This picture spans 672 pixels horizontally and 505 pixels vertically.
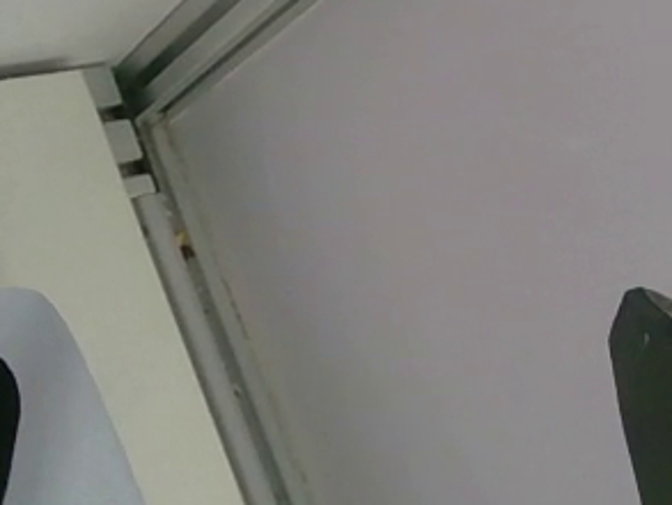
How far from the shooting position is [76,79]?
46.0 cm

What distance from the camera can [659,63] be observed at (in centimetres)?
32.0

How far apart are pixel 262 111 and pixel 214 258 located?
0.277 feet

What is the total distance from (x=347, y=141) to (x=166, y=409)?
14.2cm

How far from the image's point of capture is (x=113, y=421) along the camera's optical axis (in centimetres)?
42.5

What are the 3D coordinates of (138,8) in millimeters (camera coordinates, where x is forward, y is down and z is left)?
(438, -110, 88)

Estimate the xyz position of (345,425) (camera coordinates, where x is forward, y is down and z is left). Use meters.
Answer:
(0.483, 0.083, -0.004)

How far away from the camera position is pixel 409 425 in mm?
453

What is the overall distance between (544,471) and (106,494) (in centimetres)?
17.9

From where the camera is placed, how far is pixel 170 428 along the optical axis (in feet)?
1.44

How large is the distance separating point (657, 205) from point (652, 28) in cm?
6.0

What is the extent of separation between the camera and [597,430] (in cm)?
37.9

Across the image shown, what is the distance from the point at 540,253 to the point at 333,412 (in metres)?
0.15

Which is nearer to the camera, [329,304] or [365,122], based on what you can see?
[365,122]

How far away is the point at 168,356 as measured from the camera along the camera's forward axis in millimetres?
448

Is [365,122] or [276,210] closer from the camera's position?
[365,122]

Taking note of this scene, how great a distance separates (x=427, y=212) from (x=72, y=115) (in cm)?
17.1

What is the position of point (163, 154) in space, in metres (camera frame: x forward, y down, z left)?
(0.505, -0.050, 0.088)

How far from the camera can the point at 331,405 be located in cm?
48.7

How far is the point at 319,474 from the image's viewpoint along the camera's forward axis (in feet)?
1.65

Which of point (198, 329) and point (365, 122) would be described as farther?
point (198, 329)
